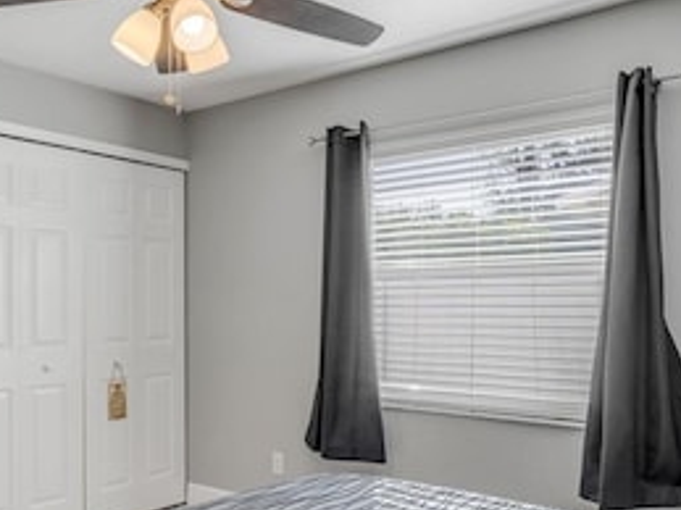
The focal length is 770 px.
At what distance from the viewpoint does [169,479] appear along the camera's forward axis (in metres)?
4.39

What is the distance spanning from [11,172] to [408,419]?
7.44 feet

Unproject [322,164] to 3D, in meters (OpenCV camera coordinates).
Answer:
(-0.11, -0.46, 4.06)

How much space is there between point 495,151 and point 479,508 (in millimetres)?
1782

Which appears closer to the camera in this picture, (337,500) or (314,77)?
(337,500)

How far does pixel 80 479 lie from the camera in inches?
153

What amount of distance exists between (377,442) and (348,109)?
1663mm

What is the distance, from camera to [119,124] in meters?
4.20

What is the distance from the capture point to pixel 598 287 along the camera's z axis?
10.7 feet

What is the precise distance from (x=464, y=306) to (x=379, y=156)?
2.77 feet

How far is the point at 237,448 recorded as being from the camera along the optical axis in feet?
14.1

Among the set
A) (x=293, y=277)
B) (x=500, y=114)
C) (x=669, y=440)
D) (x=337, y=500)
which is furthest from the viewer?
(x=293, y=277)

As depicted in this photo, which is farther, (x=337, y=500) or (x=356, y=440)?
(x=356, y=440)

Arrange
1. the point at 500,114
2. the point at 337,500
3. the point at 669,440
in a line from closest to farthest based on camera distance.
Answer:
the point at 337,500 < the point at 669,440 < the point at 500,114

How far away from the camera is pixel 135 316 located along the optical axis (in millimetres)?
4241

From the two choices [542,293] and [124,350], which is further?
[124,350]

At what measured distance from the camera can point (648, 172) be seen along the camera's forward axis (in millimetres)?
3044

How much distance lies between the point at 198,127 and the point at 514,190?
1981 mm

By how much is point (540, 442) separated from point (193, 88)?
8.18 feet

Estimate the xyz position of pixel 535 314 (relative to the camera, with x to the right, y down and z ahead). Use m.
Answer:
(0.82, 0.26, 3.42)

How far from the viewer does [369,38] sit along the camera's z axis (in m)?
2.46

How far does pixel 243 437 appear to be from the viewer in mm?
4266

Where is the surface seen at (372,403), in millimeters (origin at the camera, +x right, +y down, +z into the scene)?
(141, 725, 3739)
